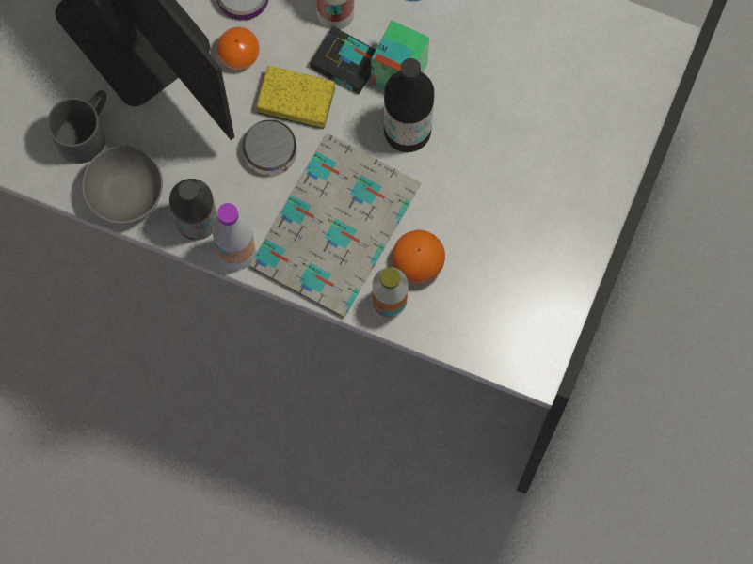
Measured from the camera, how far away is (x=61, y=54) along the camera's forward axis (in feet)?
11.920

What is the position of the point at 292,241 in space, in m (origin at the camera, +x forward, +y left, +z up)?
(3.546, 0.132, 0.064)

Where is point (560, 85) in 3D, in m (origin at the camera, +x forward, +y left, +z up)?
(3.622, -0.294, 0.315)

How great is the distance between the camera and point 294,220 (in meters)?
3.554

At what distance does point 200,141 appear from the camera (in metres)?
3.599

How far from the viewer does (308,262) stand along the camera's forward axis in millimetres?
3537

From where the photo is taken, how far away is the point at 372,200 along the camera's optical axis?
11.684 ft

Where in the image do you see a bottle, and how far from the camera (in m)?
(408,107), 3.398 m

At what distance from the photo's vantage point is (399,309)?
3.497m

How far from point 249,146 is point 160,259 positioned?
885mm

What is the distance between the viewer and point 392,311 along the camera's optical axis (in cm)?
349.1

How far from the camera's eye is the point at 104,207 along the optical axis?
11.684 ft

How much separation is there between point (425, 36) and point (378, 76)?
11.0cm

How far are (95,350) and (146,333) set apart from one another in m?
0.103

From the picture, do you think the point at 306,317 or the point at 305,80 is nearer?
the point at 305,80

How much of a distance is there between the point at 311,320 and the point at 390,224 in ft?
2.787

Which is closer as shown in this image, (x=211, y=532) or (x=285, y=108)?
(x=285, y=108)
